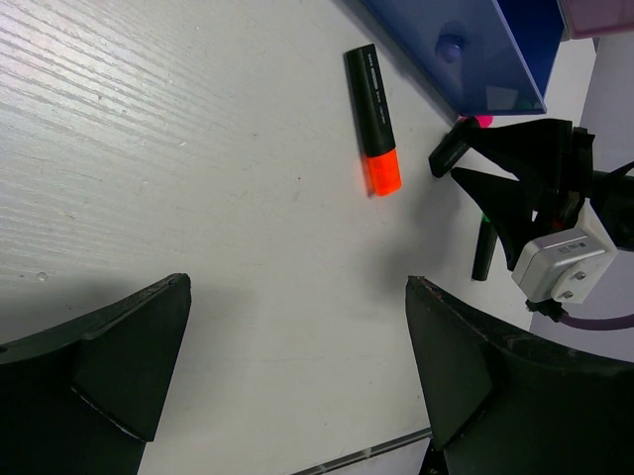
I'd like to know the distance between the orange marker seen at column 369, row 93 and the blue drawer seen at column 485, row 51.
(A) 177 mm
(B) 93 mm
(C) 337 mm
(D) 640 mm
(B) 93 mm
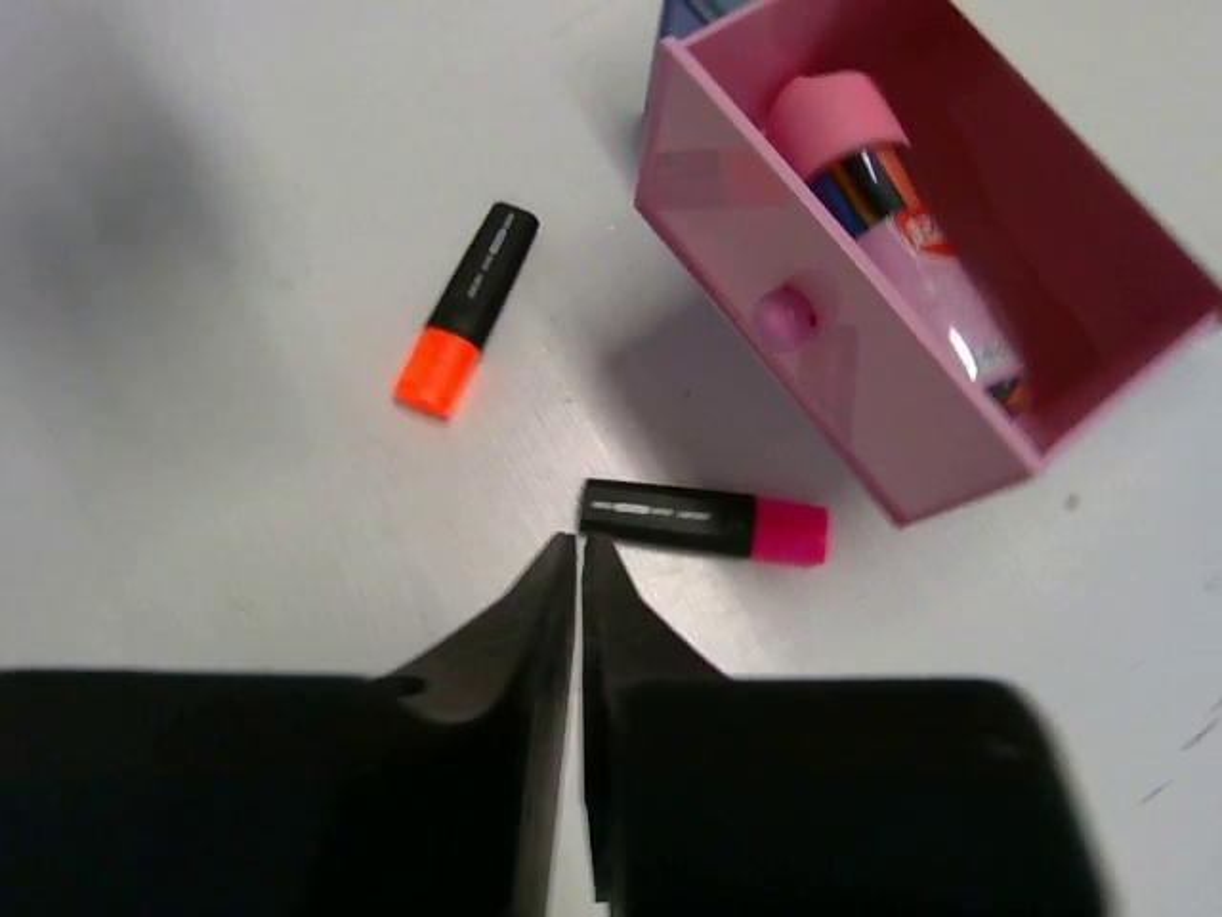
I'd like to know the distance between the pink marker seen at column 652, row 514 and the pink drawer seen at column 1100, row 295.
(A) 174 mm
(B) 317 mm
(A) 174 mm
